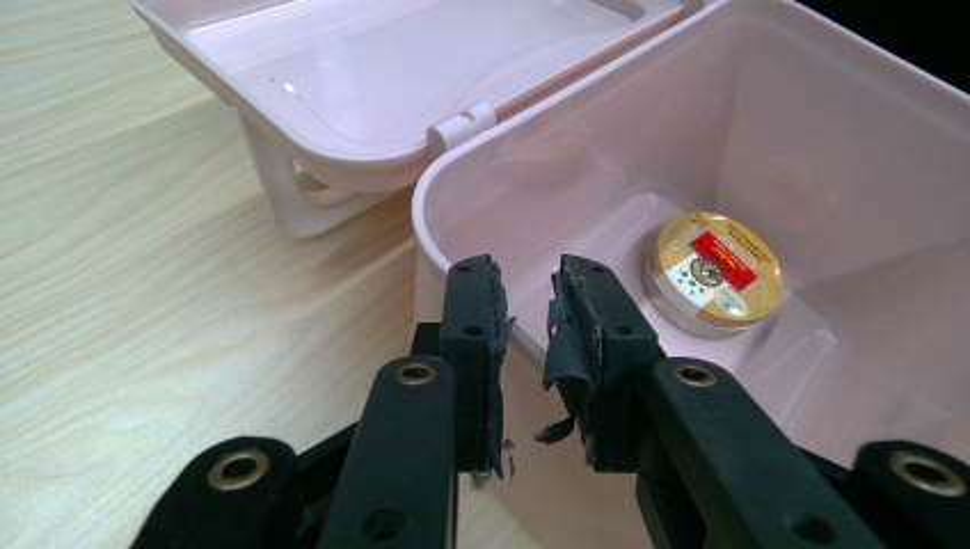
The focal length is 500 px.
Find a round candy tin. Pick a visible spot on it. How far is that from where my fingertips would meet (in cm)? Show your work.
Where the fingertips would meet: at (527, 307), depth ≈ 11.4 cm
Round candy tin: at (712, 273), depth ≈ 25.9 cm
Ahead = object depth − fingertip depth = 25.9 − 11.4 = 14.5 cm
Right of the fingertips ≈ 10.9 cm
Down from the fingertips ≈ -0.8 cm
Straight-line distance = √(ahead² + right² + down²) = √(14.5² + 10.9² + (-0.8)²) = 18.2 cm
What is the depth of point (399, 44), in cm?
22.1
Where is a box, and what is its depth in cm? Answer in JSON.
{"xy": [756, 120], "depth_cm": 25.2}
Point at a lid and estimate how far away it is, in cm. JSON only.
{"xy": [344, 72], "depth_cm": 20.4}
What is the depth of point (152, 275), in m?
0.238
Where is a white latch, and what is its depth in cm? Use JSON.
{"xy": [476, 120], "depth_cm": 14.0}
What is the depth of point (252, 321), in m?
0.234
